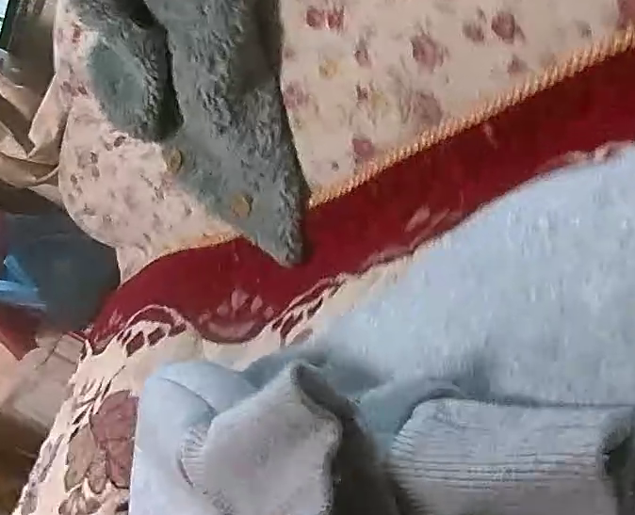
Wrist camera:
**I'd like the distance from the camera to point column 203, row 233.**
About 718 millimetres

**hey which is further back, point column 194, row 8 or point column 542, row 145**
Point column 194, row 8

**What distance is point column 170, row 124 from the camera at?**
About 661 millimetres

